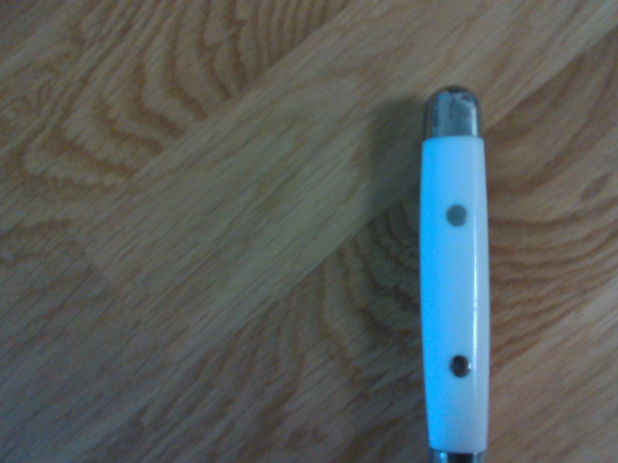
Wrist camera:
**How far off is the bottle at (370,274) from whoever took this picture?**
I'd need a view that shows the bottle, and this one doesn't.

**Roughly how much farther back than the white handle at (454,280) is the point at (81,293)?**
Something like 23 mm.

